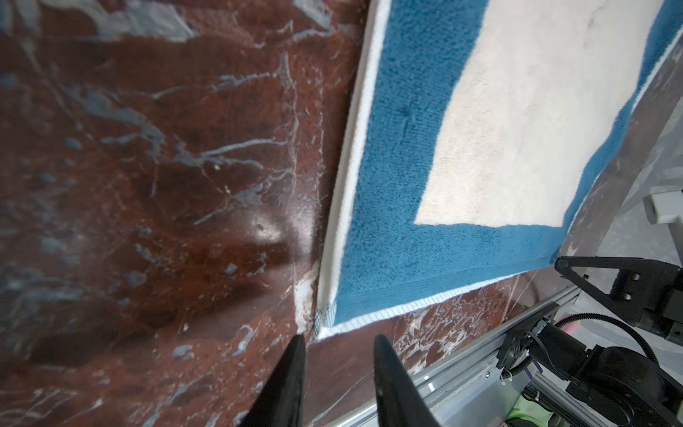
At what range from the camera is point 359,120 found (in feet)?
0.328

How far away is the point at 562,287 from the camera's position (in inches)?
18.62

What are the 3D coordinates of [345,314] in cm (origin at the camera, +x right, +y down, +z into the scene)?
(0.3, 5.5, 13.7)

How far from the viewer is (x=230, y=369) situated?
0.116 metres

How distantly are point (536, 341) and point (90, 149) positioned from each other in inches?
21.69

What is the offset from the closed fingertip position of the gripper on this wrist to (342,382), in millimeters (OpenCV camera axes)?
(3, 62, 77)

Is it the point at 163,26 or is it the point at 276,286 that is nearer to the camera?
the point at 163,26

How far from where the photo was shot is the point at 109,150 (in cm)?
6.8

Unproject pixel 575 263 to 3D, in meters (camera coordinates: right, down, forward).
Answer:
(0.279, 0.056, 0.283)

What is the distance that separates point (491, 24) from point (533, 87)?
62 mm

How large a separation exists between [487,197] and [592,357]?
0.382 m

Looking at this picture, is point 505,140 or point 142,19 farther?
point 505,140

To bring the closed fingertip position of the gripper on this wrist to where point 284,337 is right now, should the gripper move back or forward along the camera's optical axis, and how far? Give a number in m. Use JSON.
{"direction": "forward", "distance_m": 0.033}

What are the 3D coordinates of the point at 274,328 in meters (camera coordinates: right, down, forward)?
(-0.033, 0.054, 0.121)

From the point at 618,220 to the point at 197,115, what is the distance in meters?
0.812

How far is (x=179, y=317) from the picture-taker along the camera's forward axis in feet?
0.309

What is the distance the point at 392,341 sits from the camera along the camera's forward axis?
0.615ft

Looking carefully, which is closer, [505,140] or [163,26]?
[163,26]

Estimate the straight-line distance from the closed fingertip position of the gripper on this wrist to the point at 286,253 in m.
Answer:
0.044

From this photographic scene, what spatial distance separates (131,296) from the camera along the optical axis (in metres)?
0.083

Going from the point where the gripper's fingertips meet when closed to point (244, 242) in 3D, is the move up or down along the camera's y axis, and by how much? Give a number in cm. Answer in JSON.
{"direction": "up", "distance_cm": 3.9}

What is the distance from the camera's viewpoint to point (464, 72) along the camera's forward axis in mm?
122

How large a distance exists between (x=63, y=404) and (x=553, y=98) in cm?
30.3

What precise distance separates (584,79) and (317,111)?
0.235m

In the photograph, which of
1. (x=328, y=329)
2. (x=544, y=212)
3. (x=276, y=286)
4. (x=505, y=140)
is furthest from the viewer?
(x=544, y=212)

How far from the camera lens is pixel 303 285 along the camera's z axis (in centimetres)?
12.1

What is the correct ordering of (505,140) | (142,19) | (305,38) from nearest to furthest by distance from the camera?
(142,19)
(305,38)
(505,140)
